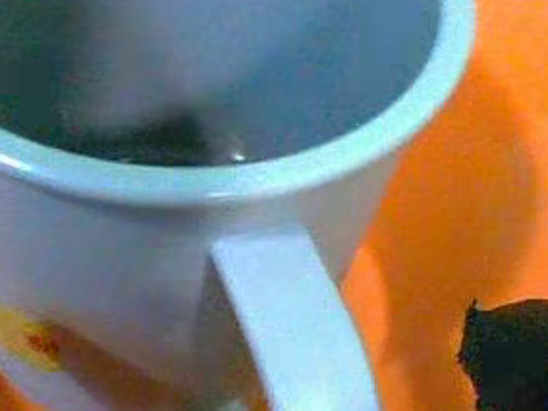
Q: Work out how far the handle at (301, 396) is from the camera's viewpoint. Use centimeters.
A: ~8.5 centimeters
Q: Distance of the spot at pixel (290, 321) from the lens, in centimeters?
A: ~8.8 centimeters
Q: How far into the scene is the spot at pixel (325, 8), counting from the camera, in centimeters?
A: ~13.7 centimeters
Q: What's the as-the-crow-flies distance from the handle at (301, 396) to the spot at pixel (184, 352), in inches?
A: ~1.2 inches
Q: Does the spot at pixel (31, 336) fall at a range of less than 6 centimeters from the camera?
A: no
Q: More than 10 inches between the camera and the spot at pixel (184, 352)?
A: no
